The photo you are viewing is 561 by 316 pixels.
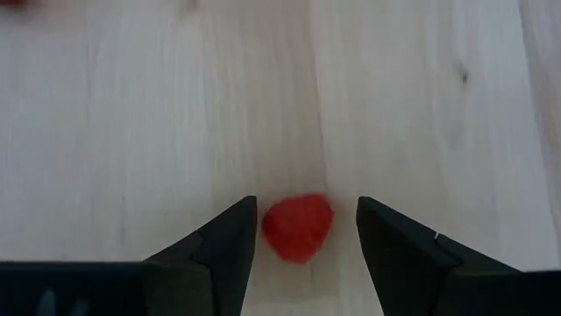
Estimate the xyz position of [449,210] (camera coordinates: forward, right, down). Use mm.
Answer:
(126, 74, 22)

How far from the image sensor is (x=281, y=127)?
12.7cm

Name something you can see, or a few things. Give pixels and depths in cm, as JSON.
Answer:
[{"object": "bright red berry", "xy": [298, 228], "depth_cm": 11.0}]

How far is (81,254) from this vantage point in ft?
0.385

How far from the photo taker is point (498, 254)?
4.92 inches

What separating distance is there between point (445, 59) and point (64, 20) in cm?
17.9

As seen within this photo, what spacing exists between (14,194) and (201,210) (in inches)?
3.12

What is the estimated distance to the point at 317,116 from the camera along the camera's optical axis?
0.129 metres

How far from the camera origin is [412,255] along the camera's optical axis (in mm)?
67

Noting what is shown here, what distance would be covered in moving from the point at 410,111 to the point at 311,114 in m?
0.046

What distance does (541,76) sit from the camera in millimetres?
133

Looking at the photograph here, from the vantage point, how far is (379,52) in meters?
0.133

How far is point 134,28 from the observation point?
131mm

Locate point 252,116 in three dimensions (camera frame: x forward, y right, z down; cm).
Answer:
(12.7, -1.3, -2.0)

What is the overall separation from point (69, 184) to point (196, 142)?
2.23 inches
